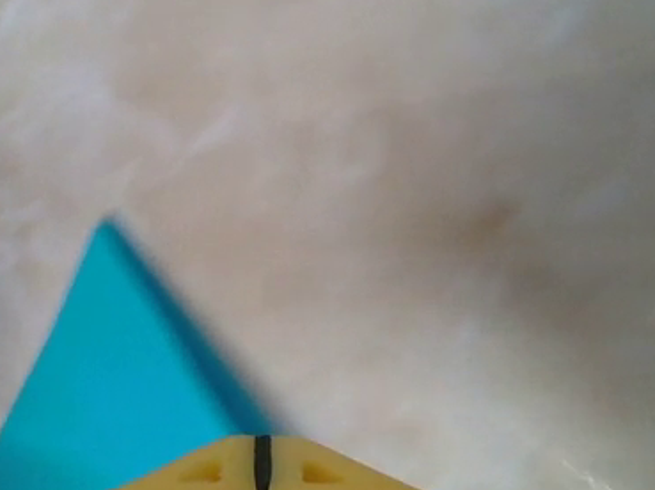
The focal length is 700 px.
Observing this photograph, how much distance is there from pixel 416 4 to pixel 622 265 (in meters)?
0.054

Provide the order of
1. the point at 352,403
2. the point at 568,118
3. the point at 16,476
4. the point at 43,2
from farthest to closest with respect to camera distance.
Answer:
the point at 16,476
the point at 43,2
the point at 352,403
the point at 568,118

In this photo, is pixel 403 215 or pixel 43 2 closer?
pixel 403 215

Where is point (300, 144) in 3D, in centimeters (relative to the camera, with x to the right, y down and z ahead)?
(-0.5, -1.9, 13.5)

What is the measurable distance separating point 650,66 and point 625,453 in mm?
56

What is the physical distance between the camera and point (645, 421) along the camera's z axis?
10.5cm

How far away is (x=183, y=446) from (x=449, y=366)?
72mm

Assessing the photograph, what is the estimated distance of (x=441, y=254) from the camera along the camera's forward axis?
121 mm

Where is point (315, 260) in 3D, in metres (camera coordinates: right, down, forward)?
(-0.003, 0.003, 0.136)

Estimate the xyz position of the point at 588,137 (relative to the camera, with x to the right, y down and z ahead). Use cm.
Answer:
(3.8, -1.6, 10.6)

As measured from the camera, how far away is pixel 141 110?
160 mm

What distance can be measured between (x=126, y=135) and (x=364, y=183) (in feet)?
0.221

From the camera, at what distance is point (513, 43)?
11.1cm

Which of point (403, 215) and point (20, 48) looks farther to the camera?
point (20, 48)

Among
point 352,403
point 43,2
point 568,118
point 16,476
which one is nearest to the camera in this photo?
point 568,118

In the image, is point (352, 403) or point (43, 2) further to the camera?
point (43, 2)

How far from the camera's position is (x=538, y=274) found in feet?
0.367

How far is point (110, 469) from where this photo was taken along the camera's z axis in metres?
0.178

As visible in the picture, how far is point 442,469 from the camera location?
124 mm

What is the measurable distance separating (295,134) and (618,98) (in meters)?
0.058

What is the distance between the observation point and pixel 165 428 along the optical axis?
164mm

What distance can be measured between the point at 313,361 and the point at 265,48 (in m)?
0.063

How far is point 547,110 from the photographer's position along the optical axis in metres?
0.109
